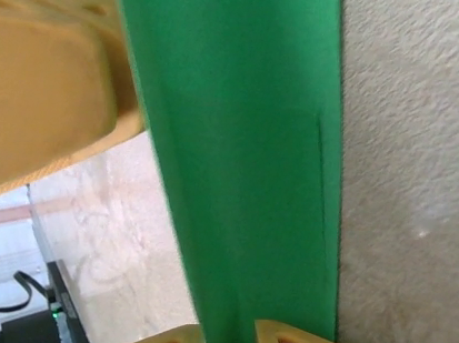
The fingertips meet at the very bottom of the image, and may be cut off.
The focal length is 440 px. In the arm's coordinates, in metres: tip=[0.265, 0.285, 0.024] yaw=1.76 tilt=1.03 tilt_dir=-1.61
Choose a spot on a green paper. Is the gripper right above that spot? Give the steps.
Green paper: at (231, 2)
Spot straight below the gripper: (230, 341)
Offset right in the picture ≈ 0.002 m
Offset up in the picture ≈ 0.068 m
Picture right, in the arm's axes = (cos(yaw), sin(yaw)) = (cos(1.76), sin(1.76)) = (-0.188, 0.982)
Picture up, in the arm's axes = (-sin(yaw), cos(yaw)) = (-0.982, -0.188)
Move = offset right × picture right + offset up × picture up = 0.002 × (-0.188, 0.982) + 0.068 × (-0.982, -0.188) = (-0.067, -0.011) m
Target = tip + move = (0.265, 0.285) + (-0.067, -0.011) = (0.198, 0.274) m
Length of the move = √((-0.067)² + (-0.011)²) = 0.068 m
Lined up (within 0.02 m)? 0.068 ≥ 0.02, so no
